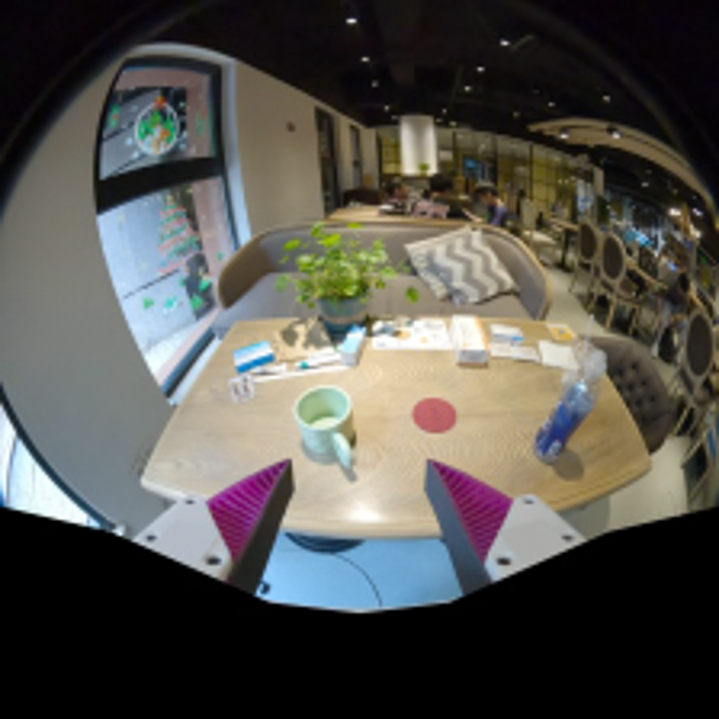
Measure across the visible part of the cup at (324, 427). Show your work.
Physical size ≈ 12.5 cm
Endpoints: (324, 386), (324, 454)
Apparent size = 454 - 386 = 68 px
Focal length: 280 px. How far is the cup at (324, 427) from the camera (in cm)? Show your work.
Distance = focal length × physical size / apparent size = 280 × 12.5 / 68 = 51.5 cm
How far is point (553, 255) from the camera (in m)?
3.624
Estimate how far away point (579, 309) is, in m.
2.342
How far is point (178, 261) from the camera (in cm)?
123.6
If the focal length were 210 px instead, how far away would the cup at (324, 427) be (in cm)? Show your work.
Distance = focal length × physical size / apparent size = 210 × 12.5 / 68 = 38.6 cm
